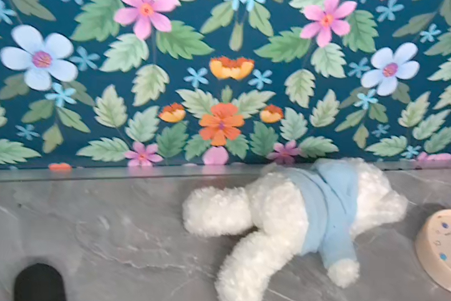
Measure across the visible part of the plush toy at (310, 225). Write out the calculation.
True span ≈ 24.7 cm
Endpoints: (233, 250), (402, 196)
Span in pixels = √((402 - 233)² + (250 - 196)²) = 177 px
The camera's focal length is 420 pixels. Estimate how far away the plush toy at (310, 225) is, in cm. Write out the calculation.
Distance = focal length · true span / span in pixels = 420 · 24.7 / 177 = 58.6 cm
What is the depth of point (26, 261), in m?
0.555
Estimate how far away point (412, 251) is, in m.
0.662
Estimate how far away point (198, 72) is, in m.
0.579
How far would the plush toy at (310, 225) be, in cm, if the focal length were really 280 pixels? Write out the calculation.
Distance = focal length · true span / span in pixels = 280 · 24.7 / 177 = 39.1 cm
